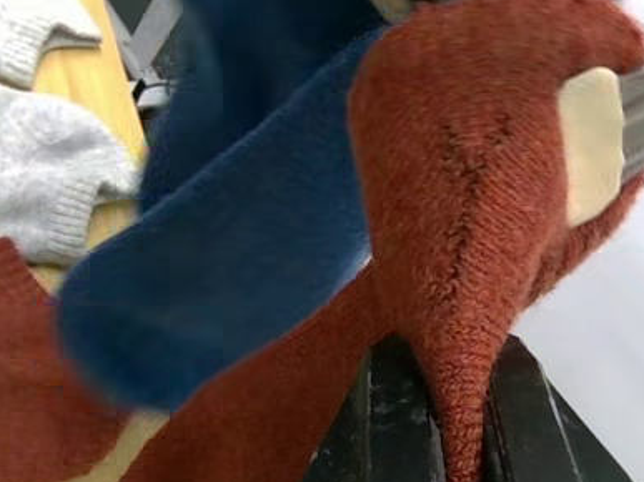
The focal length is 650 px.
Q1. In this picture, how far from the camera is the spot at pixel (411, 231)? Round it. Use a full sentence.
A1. The spot at pixel (411, 231) lies at roughly 0.08 m from the camera.

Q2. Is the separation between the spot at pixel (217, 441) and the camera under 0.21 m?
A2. Yes

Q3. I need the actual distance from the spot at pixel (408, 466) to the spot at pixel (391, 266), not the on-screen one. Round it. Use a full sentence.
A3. As the crow flies, the spot at pixel (408, 466) to the spot at pixel (391, 266) is 0.03 m.

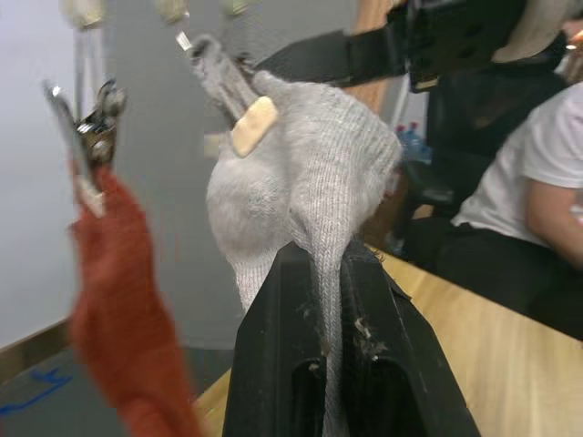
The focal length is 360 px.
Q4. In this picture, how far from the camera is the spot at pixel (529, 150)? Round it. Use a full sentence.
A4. The spot at pixel (529, 150) lies at roughly 0.84 m from the camera.

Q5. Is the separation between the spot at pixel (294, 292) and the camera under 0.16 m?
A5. Yes

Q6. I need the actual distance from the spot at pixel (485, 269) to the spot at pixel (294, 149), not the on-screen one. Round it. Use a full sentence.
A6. As the crow flies, the spot at pixel (485, 269) to the spot at pixel (294, 149) is 0.91 m.

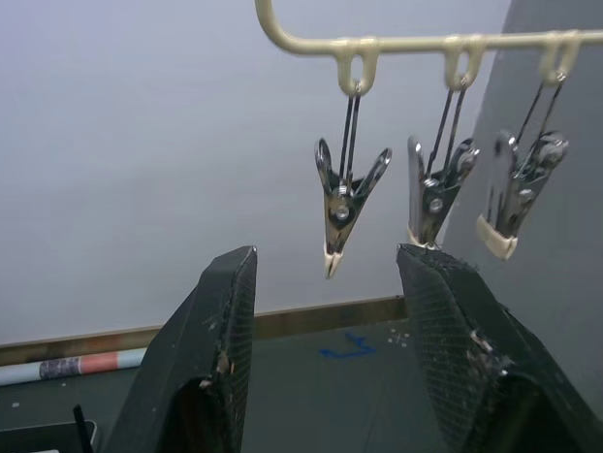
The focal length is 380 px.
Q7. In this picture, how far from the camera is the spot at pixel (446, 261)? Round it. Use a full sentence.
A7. The spot at pixel (446, 261) lies at roughly 0.08 m from the camera.

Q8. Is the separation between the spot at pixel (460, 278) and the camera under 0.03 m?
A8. No

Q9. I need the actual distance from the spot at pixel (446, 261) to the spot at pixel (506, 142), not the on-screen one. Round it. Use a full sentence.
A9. As the crow flies, the spot at pixel (446, 261) to the spot at pixel (506, 142) is 0.11 m.

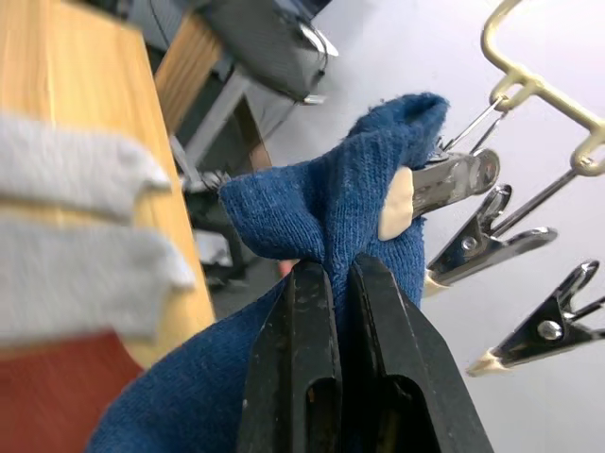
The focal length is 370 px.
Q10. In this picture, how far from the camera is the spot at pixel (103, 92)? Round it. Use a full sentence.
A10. The spot at pixel (103, 92) lies at roughly 0.35 m from the camera.

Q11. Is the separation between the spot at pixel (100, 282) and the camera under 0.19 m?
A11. No

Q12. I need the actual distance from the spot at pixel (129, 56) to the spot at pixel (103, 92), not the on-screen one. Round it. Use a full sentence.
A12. As the crow flies, the spot at pixel (129, 56) to the spot at pixel (103, 92) is 0.09 m.

